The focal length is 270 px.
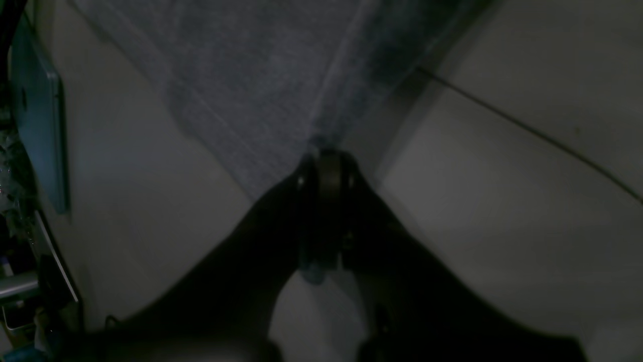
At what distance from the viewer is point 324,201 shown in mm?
94

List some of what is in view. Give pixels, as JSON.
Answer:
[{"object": "T-shirt", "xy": [282, 85]}]

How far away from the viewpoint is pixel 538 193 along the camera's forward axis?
0.310ft
